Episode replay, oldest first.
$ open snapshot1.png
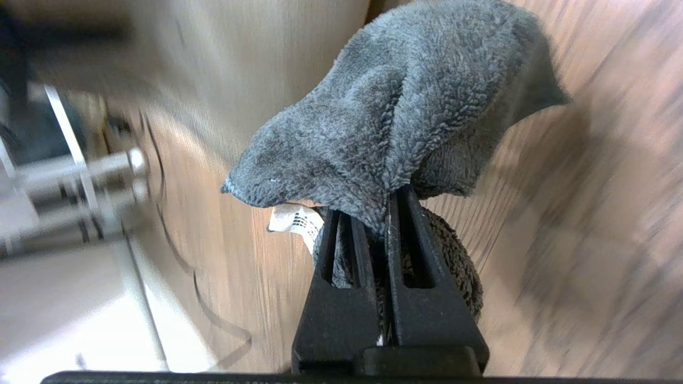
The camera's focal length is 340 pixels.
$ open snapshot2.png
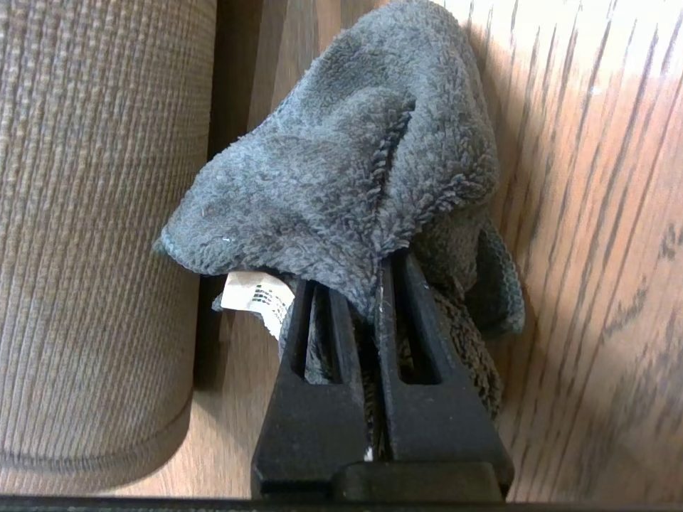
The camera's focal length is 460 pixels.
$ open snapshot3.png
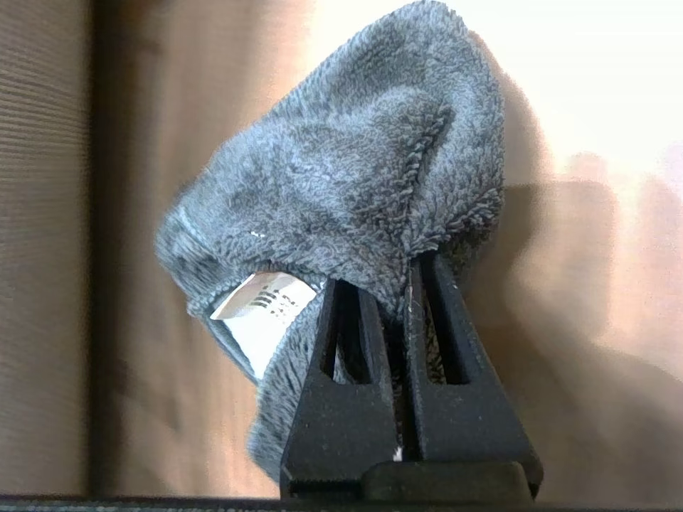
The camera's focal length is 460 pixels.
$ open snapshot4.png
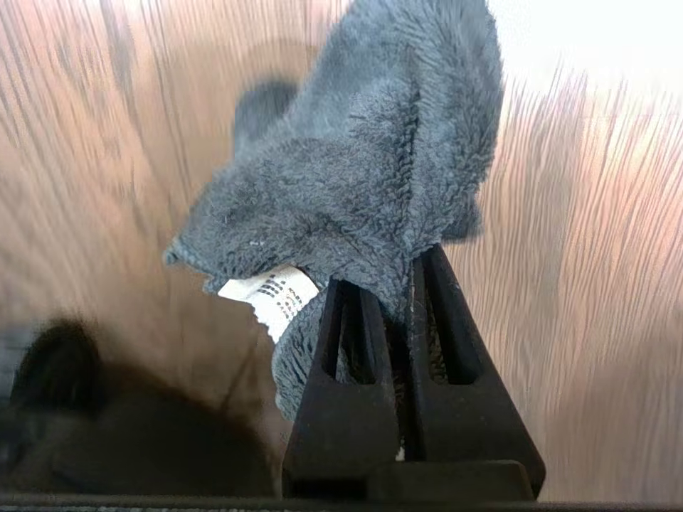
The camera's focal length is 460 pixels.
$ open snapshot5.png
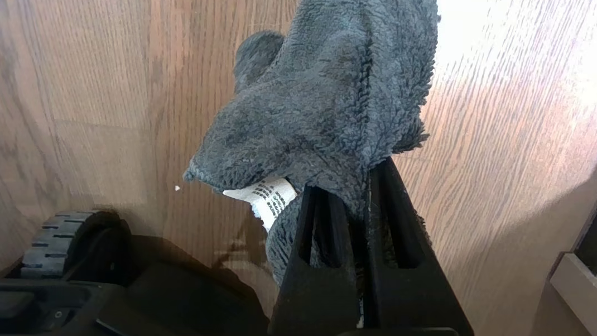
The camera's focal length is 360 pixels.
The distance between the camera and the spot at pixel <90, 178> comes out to 49.4 cm.
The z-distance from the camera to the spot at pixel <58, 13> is 41.1 cm.
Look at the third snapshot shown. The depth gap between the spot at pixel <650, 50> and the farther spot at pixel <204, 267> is 3.0 cm.
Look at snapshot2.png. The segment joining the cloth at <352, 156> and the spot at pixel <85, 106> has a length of 8.2 cm.
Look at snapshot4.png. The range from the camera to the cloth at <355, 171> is 10.9 cm.
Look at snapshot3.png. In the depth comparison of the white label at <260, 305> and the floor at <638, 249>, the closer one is the floor.
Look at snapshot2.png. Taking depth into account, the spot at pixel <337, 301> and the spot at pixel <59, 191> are 9.8 cm apart.
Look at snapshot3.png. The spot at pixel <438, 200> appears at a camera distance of 11.0 cm.
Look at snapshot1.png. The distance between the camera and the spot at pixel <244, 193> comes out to 12.1 cm.
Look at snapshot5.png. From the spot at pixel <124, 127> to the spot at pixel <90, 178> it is 9.5 cm.
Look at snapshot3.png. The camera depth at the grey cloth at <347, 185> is 10.7 cm.
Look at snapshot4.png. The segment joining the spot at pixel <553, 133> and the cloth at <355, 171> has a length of 35.4 cm.
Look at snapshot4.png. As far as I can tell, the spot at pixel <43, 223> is 45.7 cm from the camera.
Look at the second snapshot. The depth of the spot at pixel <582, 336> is 13.2 cm.
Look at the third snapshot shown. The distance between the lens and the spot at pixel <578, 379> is 11.9 cm.
